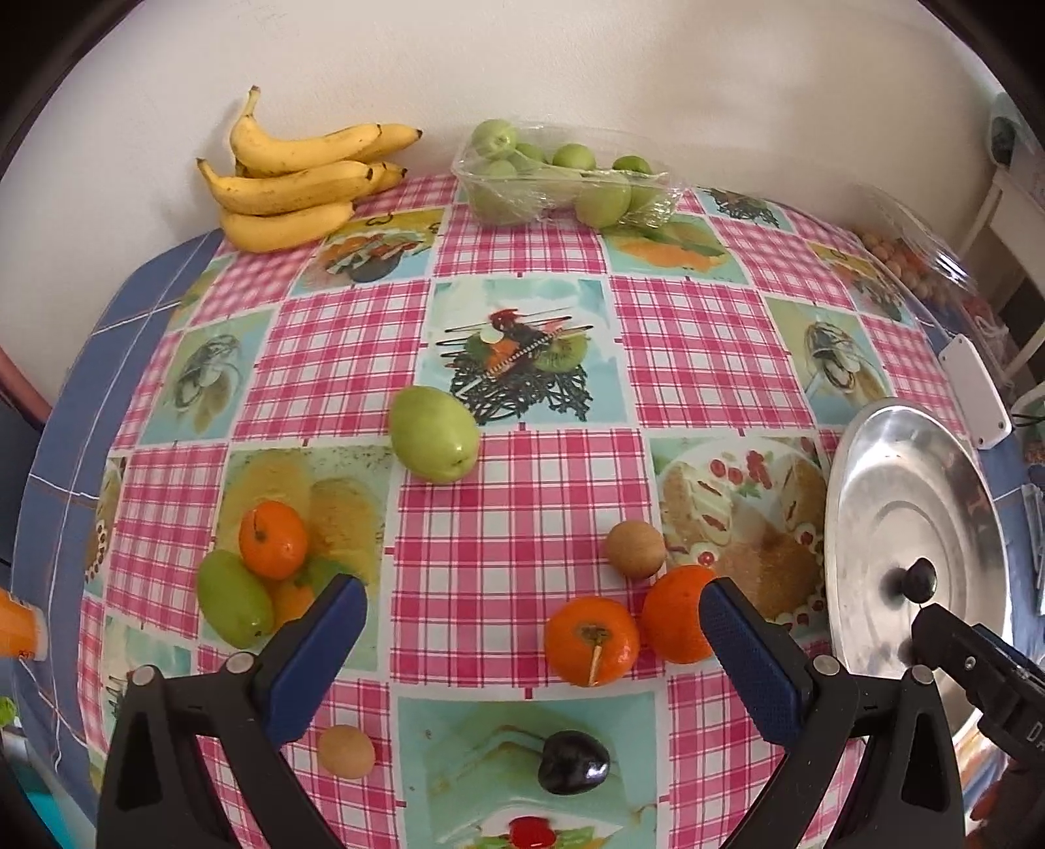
In reality, the green pear-shaped fruit @ 435,435 is 4.2 centimeters wide.
Seen from the camera, the dark cherry @ 573,763 lies at a depth of 12.0 centimeters.
A straight line from the dark cherry @ 573,763 to the small brown fruit @ 635,547 would be 9.2 centimeters long.
